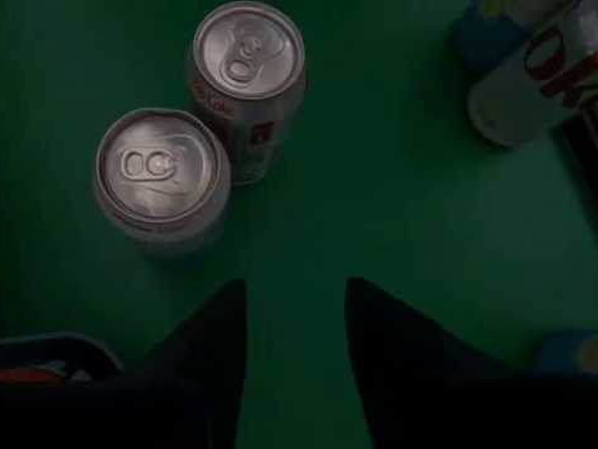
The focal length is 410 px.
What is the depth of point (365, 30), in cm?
35.8
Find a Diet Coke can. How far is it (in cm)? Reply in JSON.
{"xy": [574, 64], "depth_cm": 24.8}
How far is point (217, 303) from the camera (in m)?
0.086
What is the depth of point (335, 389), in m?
0.294
